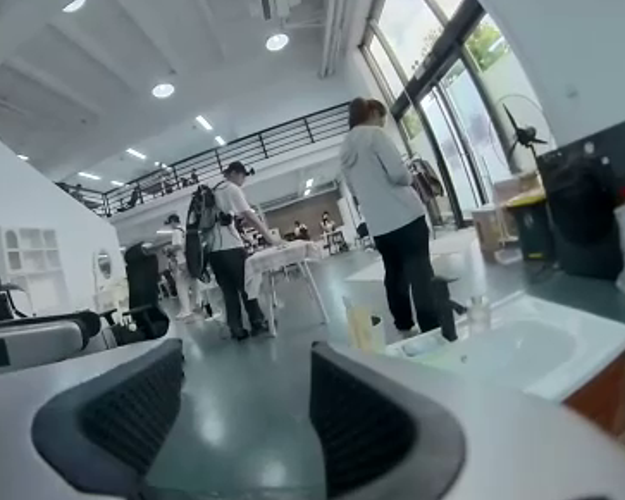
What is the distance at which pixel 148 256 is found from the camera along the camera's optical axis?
6.079 feet

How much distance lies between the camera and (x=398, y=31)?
11.535 ft

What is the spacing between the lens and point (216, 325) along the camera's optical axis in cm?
299.9

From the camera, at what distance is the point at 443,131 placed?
151.70 inches

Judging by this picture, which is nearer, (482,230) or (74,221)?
(482,230)

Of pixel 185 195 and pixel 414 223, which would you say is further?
pixel 185 195

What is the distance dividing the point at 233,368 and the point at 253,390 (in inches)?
16.11

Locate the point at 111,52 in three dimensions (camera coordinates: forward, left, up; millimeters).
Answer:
(3347, 3949, 4098)

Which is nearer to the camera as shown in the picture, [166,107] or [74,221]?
[74,221]

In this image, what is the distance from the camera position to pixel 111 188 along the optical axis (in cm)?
600.6

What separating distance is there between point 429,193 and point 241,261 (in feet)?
10.87

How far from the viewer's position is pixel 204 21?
12.258 ft

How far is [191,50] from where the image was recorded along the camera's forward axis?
4327mm

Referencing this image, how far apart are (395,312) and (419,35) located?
3974 mm

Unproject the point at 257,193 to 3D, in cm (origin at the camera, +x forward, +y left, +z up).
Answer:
(653.4, 140.1, 145.6)

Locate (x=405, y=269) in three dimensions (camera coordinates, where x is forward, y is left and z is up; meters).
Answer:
(1.411, -0.494, -0.108)

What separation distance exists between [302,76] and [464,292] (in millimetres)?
6162

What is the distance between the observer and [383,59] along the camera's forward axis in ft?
14.48

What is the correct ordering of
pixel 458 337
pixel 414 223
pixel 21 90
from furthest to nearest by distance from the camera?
pixel 21 90, pixel 414 223, pixel 458 337

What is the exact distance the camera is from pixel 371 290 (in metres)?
2.87

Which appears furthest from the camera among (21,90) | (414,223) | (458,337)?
(21,90)

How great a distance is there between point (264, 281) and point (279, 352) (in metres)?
0.61

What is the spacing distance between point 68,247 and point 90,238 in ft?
2.29
